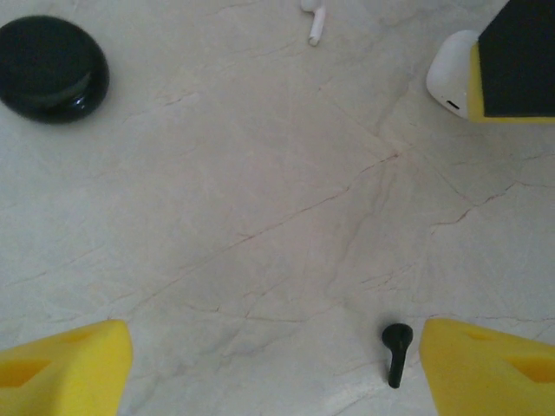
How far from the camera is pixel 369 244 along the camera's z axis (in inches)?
7.29

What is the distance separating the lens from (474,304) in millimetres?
192

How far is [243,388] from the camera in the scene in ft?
0.54

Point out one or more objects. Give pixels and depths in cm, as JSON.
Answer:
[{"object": "white earbud", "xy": [316, 22], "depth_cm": 19.3}, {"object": "white charging case", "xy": [450, 76], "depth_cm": 19.6}, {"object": "round black charging case", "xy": [52, 65], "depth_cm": 14.8}, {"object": "black earbud", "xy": [396, 352], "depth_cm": 17.0}]

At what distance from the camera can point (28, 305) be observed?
151mm

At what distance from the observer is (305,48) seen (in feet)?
0.64

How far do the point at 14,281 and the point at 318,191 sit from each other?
0.15m

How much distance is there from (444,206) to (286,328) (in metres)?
0.11

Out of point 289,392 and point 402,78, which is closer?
point 289,392

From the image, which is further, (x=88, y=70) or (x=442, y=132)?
(x=442, y=132)

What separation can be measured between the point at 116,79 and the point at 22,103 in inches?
1.73

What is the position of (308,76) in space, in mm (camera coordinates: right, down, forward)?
(20, -75, 192)

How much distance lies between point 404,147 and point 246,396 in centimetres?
15.8

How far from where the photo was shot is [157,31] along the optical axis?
0.18 metres

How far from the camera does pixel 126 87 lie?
172 mm

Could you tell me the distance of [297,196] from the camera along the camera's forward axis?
0.18 metres

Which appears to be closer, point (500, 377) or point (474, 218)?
point (500, 377)

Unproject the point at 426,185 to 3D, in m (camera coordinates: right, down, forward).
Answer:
(0.089, -0.014, 0.197)
